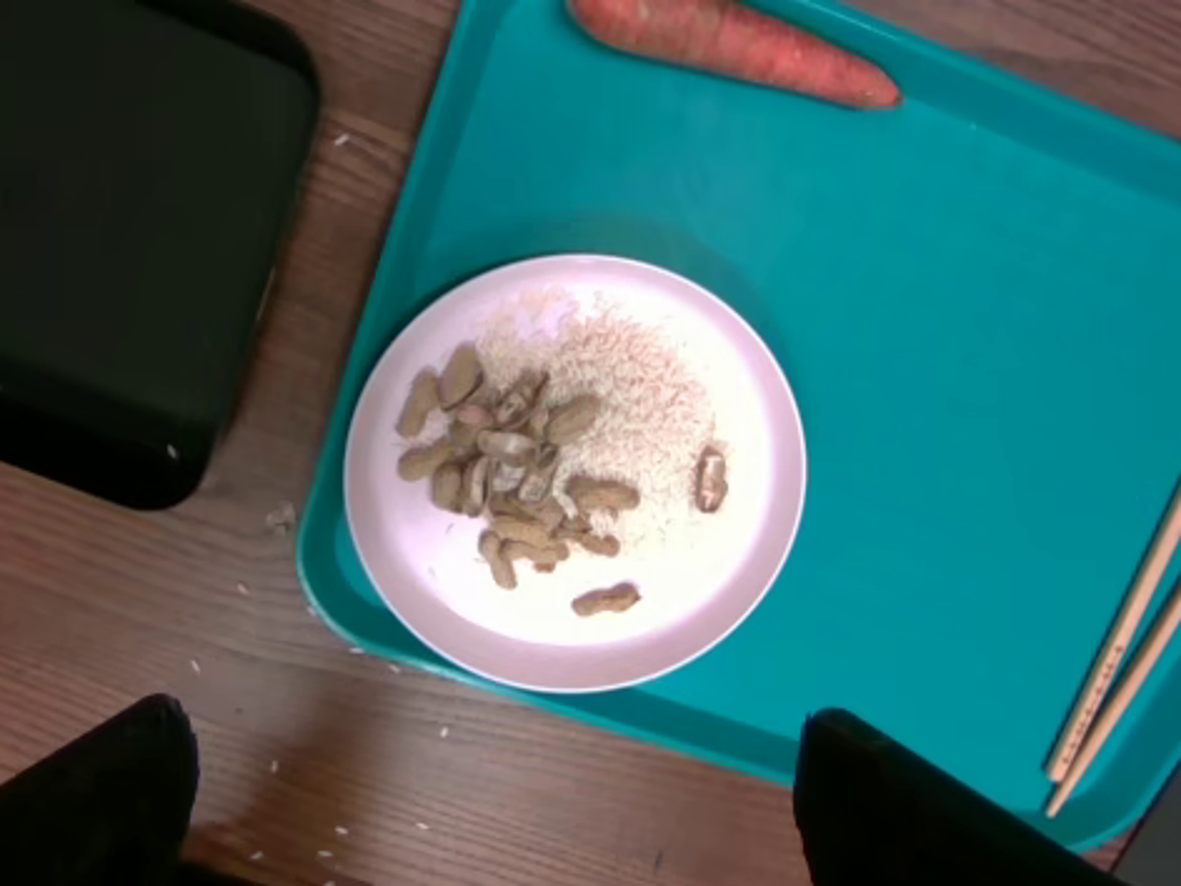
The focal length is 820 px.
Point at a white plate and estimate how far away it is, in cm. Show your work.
Pixel: (509, 634)
Edge pixels: (346, 474), (804, 474)
Size in pixels = 804 − 346 = 458 px
Actual size ≈ 18.7 cm
Depth = focal length × actual size ÷ size in pixels = 820 × 18.7 ÷ 458 = 33.5 cm
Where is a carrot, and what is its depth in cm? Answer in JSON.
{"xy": [714, 36], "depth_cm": 28.0}
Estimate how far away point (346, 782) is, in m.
0.40
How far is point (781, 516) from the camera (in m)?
0.34
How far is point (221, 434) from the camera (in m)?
0.34
